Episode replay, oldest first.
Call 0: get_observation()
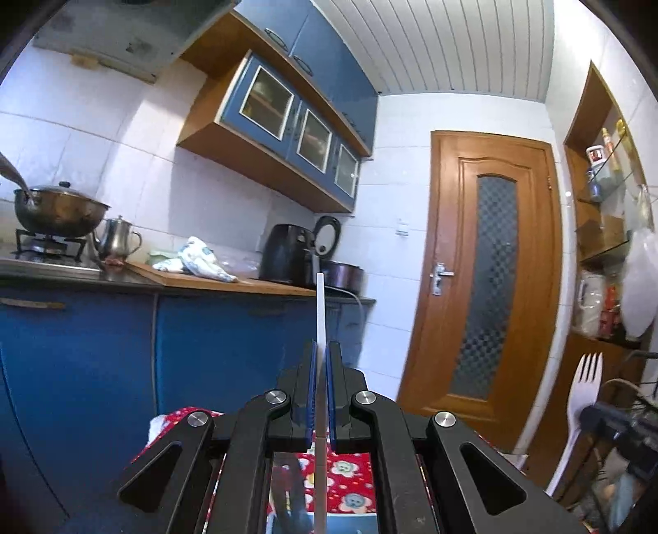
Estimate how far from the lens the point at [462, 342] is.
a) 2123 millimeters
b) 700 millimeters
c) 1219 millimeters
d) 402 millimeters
c)

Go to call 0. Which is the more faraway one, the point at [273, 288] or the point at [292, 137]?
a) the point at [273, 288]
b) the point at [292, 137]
b)

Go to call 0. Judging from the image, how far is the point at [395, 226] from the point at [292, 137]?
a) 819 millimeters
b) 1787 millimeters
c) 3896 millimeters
a)

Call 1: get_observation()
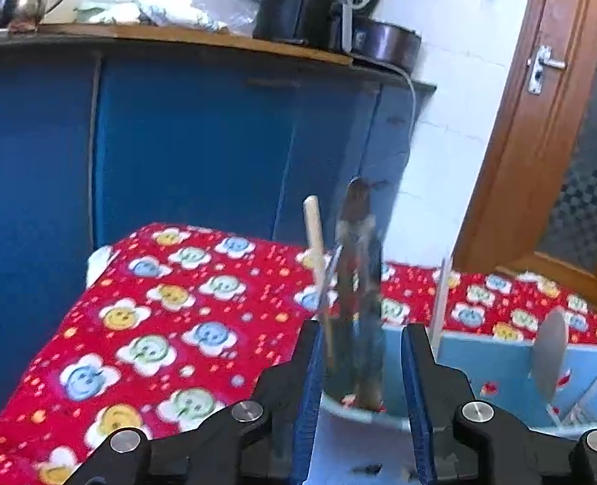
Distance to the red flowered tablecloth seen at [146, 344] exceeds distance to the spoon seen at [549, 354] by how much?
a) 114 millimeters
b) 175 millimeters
a)

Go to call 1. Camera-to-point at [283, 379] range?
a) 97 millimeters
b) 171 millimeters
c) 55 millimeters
a)

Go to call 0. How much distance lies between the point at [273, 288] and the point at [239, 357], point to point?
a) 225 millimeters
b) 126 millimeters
a)

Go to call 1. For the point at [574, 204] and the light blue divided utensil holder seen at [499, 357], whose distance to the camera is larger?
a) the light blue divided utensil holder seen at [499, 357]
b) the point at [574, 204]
b)

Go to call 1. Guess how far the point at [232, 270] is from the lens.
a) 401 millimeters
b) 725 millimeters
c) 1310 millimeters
a)

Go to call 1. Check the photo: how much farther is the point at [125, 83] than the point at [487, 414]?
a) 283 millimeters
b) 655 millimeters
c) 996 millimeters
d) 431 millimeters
d)

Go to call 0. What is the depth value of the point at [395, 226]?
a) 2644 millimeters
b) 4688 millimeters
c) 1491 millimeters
c)

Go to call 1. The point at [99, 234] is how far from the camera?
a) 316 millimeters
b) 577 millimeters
b)

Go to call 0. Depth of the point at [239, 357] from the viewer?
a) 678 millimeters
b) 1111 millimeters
a)

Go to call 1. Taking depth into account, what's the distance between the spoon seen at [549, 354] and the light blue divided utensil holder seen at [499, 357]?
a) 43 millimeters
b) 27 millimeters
b)

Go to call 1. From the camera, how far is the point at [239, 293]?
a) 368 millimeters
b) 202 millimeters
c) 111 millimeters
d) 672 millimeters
a)

